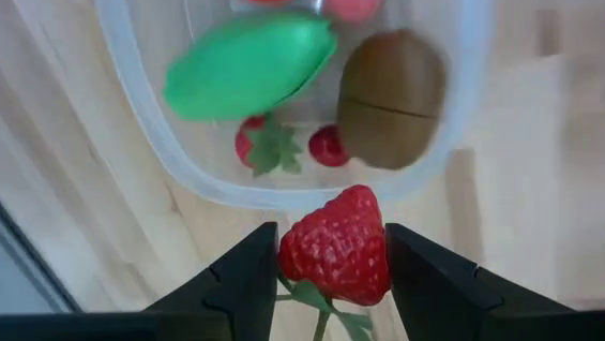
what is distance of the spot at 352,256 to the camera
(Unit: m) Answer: about 0.094m
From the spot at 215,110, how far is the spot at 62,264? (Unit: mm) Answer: about 299mm
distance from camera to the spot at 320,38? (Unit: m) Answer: about 0.168m
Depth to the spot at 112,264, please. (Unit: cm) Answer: about 34.5cm
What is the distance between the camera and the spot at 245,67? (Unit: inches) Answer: about 6.9in
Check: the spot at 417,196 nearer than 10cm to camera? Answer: no
